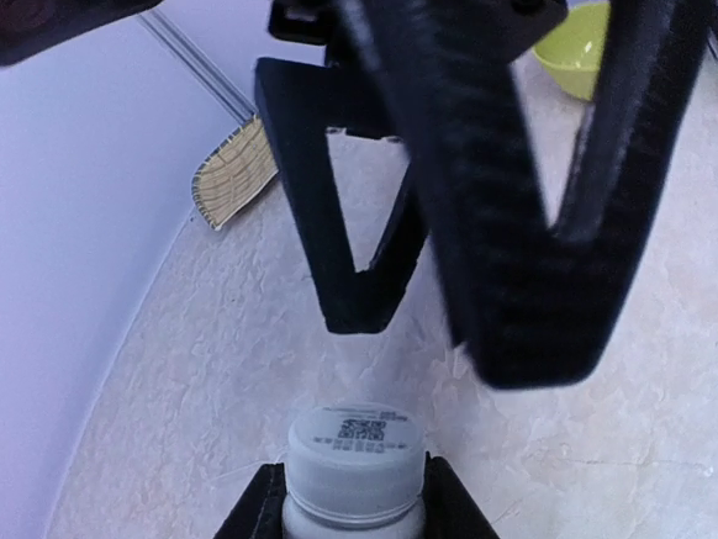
[INFO] the point at (147, 458) camera depth (mm): 383
[INFO] depth reading for the point at (228, 246) (mm): 516
[INFO] the point at (172, 350) z distance from camera (mm): 464
[INFO] nearer of the point at (294, 433) and the point at (101, 375): point at (294, 433)
[INFO] which farther the point at (468, 456) or the point at (119, 317): point at (119, 317)
[INFO] Euclidean distance the point at (172, 350) to the point at (119, 317) (mm): 192
